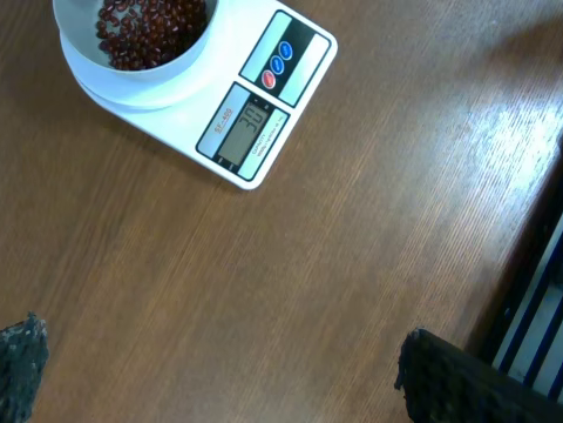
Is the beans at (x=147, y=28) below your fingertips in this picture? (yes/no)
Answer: No.
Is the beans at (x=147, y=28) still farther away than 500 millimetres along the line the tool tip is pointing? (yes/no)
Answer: no
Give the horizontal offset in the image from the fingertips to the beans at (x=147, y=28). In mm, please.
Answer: It comes to 64 millimetres to the left.
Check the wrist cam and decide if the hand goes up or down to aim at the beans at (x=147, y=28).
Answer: Up, as the camera sees it.
